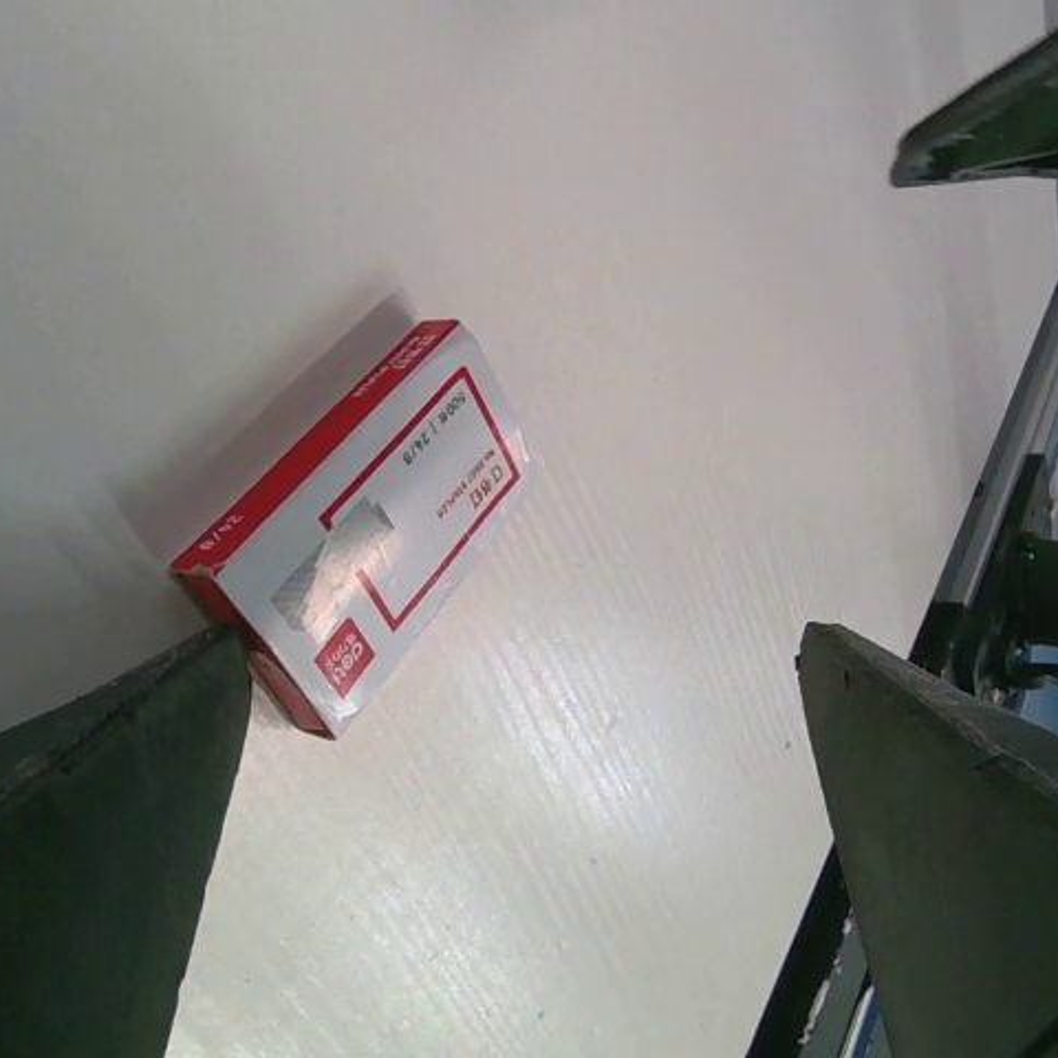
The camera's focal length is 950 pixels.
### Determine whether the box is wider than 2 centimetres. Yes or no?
yes

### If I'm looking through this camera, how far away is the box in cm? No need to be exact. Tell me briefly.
It's roughly 15 centimetres from the lens.

